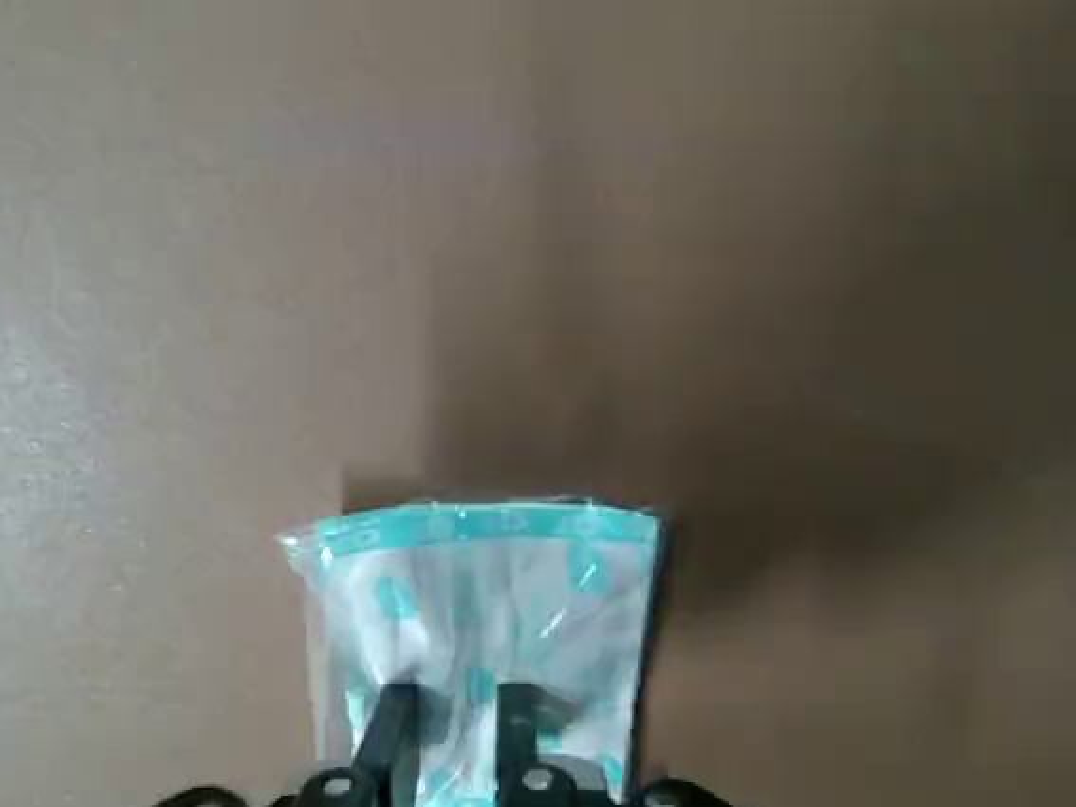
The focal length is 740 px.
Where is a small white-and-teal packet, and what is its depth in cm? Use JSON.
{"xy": [456, 599], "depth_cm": 13.4}
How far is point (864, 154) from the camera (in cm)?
11.2
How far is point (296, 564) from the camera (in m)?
0.141
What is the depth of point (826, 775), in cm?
17.4
